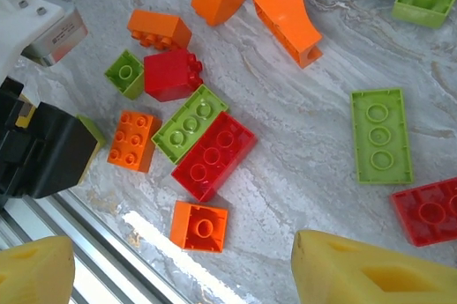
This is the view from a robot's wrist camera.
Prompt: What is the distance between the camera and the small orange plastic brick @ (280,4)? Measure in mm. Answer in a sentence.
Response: The distance from the camera to the small orange plastic brick @ (280,4) is 255 millimetres.

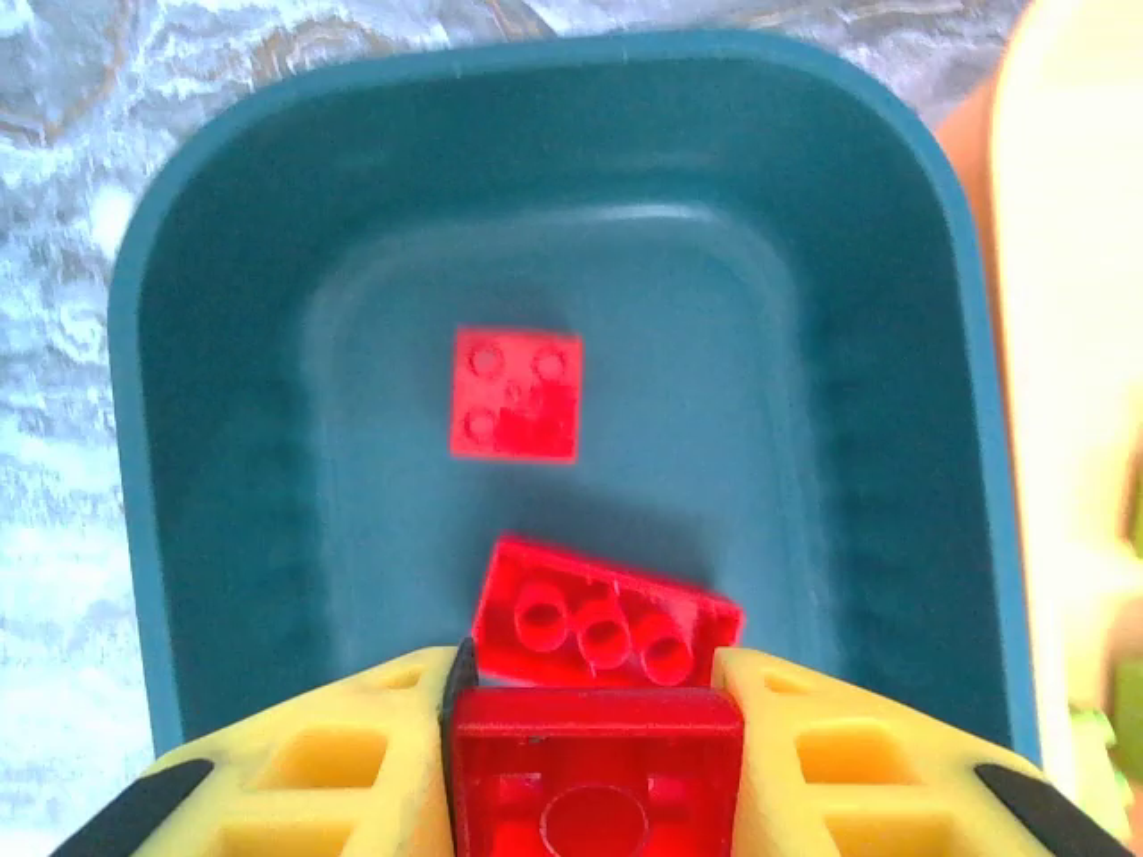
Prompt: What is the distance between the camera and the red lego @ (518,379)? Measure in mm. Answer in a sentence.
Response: The distance from the camera to the red lego @ (518,379) is 175 millimetres.

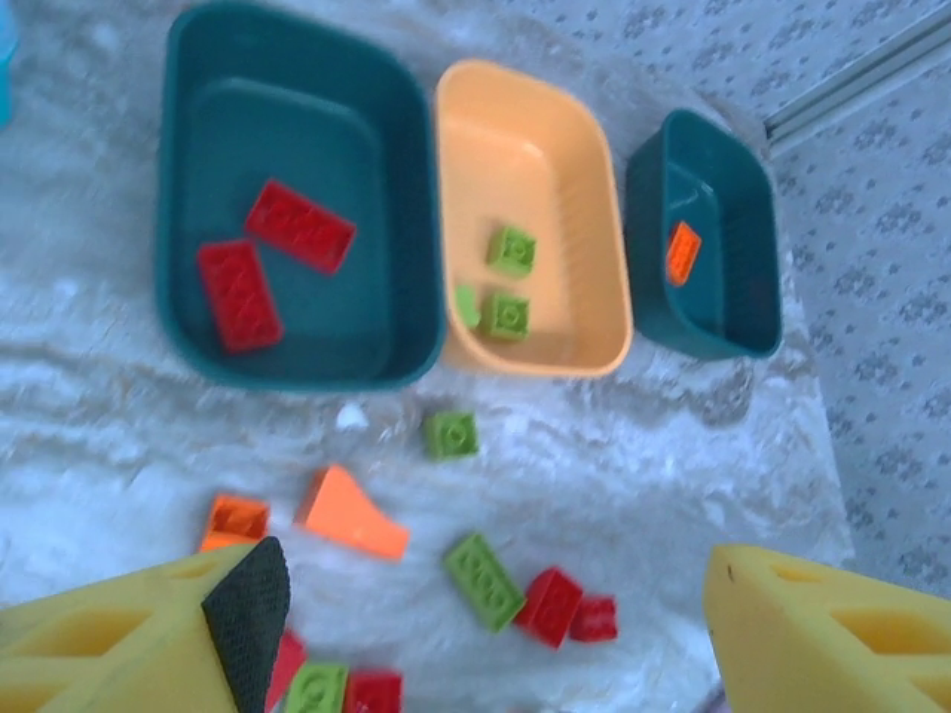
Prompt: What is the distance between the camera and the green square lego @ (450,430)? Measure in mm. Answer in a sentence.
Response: The distance from the camera to the green square lego @ (450,430) is 404 millimetres.

